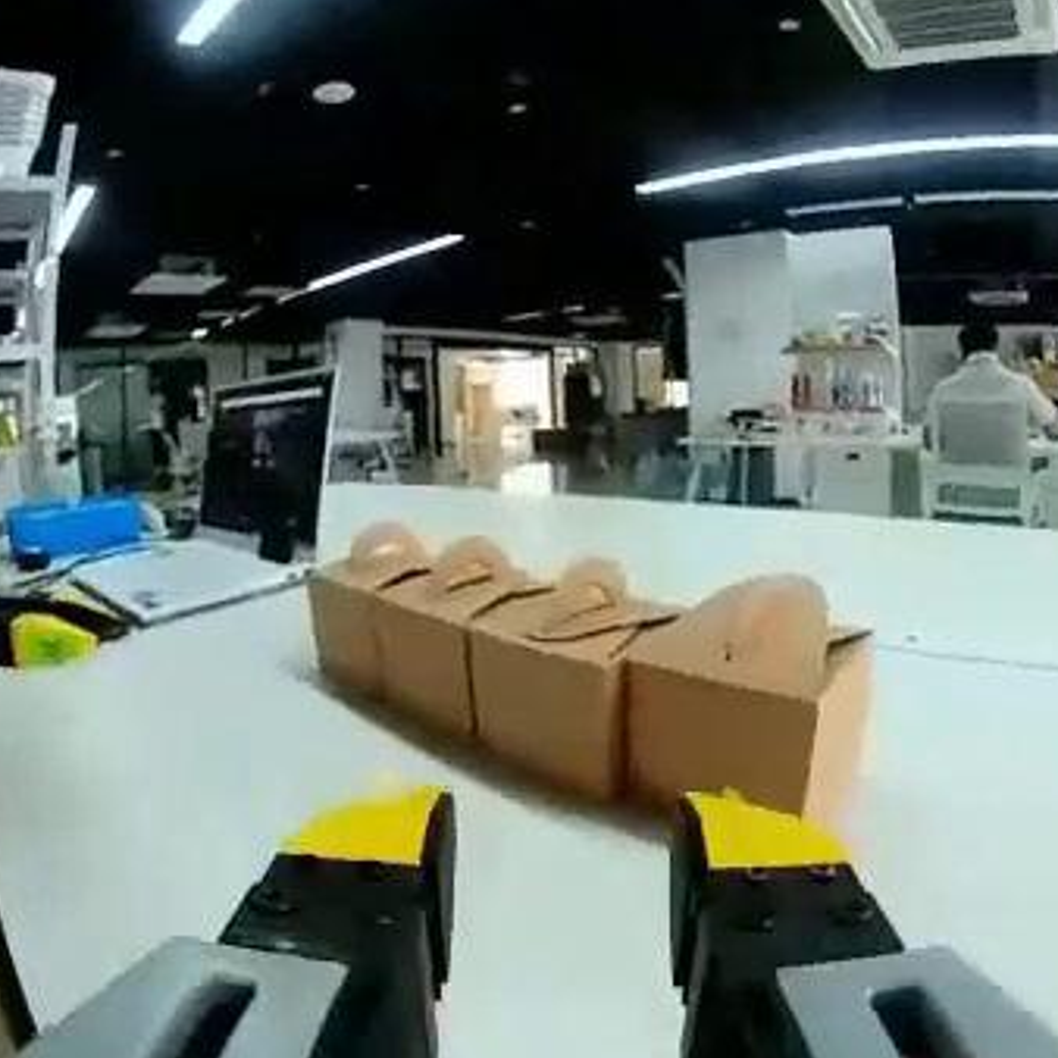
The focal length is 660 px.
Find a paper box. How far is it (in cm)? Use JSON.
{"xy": [430, 611], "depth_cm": 38.4}
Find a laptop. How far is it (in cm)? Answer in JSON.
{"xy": [248, 549], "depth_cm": 83.8}
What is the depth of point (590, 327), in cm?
533.2
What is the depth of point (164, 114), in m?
2.65
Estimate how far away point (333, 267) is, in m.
5.01
